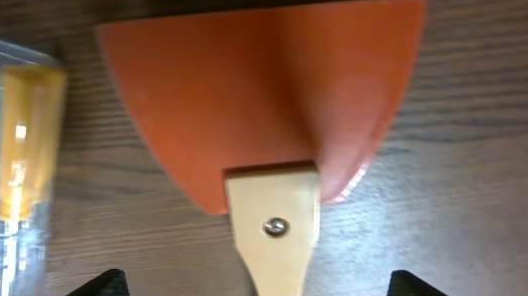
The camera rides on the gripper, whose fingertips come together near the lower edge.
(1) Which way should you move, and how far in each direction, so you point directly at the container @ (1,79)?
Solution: Left: 7.8 centimetres / up: 5.4 centimetres.
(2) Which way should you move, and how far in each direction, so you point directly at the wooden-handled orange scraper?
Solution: Right: 0.1 centimetres / up: 5.0 centimetres.
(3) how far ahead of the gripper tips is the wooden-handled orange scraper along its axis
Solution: Approx. 3.5 centimetres.
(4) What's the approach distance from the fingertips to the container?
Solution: Approx. 2.9 centimetres.
